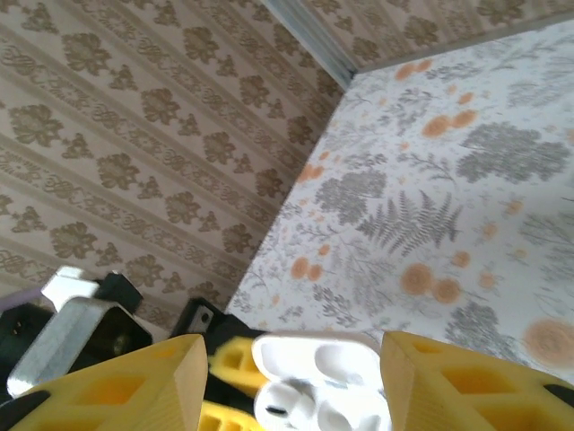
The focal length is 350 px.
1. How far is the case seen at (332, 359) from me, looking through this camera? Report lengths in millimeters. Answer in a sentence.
The estimated depth of the case seen at (332, 359) from the camera is 140 millimeters.
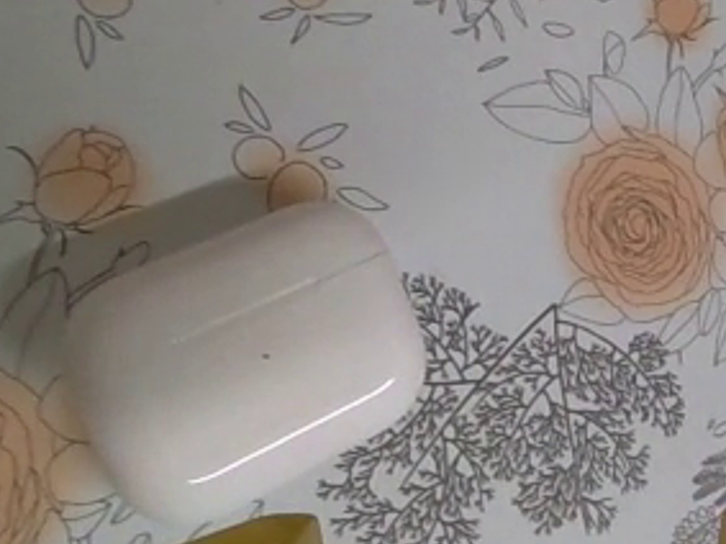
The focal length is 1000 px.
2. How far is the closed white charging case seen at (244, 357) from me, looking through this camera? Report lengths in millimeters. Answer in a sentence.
The estimated depth of the closed white charging case seen at (244, 357) from the camera is 173 millimeters.
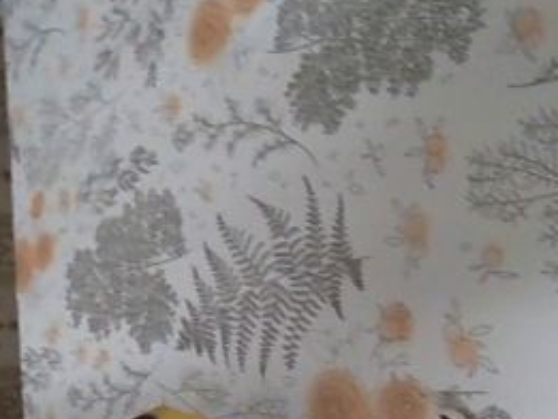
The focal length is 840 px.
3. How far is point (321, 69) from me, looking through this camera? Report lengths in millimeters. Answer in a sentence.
The estimated depth of point (321, 69) from the camera is 439 millimeters.
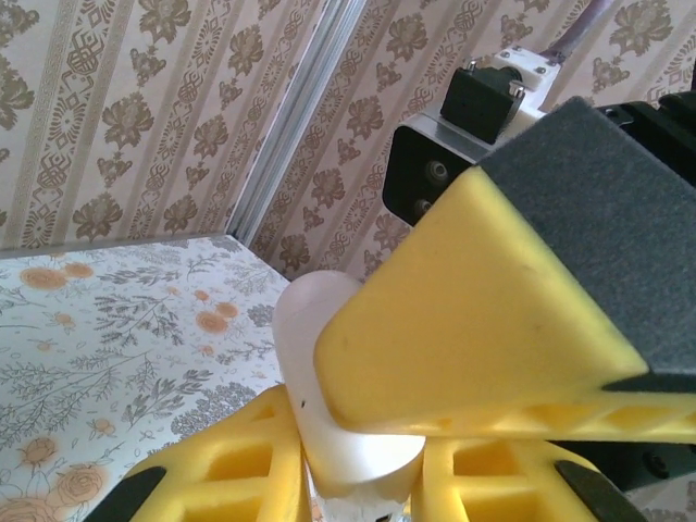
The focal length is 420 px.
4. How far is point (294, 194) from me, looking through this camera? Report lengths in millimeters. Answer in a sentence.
The estimated depth of point (294, 194) from the camera is 779 millimeters.
